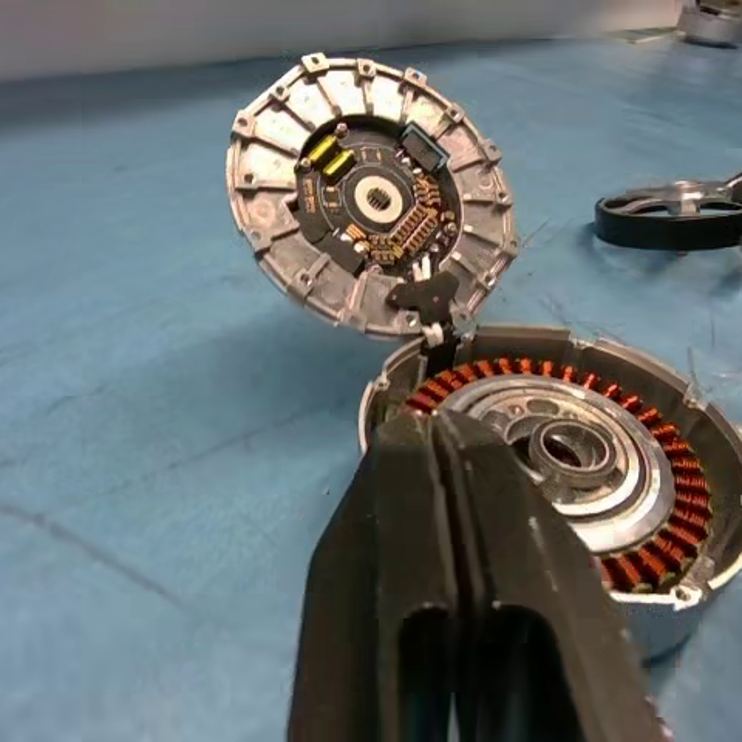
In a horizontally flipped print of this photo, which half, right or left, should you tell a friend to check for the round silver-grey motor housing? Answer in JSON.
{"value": "left"}
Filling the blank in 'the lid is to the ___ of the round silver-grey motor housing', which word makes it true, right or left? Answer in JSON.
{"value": "left"}
